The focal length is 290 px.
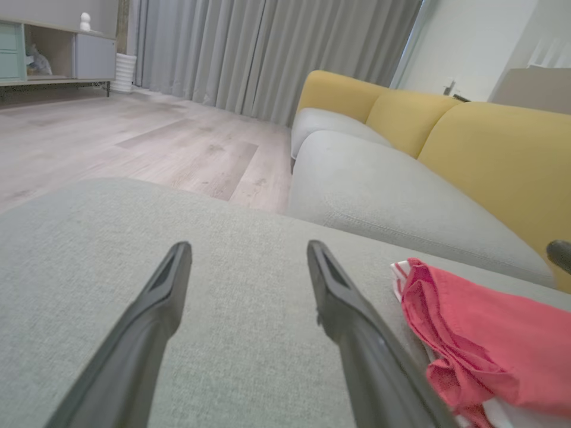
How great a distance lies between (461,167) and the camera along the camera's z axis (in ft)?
4.075

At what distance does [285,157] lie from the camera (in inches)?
89.93

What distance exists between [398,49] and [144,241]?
12.413 feet

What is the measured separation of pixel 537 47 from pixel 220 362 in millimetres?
2139

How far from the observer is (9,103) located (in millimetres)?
1603

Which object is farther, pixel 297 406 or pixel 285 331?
pixel 285 331

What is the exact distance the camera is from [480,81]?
1.826m

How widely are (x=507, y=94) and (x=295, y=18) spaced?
2.409 metres

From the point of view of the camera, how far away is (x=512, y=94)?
1.562 m

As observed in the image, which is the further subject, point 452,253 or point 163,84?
point 163,84

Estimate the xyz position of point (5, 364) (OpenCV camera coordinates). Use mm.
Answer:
(-160, 86, 138)

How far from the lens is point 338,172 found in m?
0.824

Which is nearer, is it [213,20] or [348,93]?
[348,93]

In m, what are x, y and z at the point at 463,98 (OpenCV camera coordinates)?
(1.019, -0.669, 1.815)

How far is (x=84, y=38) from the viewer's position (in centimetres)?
195.1

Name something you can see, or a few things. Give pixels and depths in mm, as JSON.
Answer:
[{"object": "sofa", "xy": [372, 196], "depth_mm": 693}]

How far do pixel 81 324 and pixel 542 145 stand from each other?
117.9cm

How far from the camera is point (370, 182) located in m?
0.776
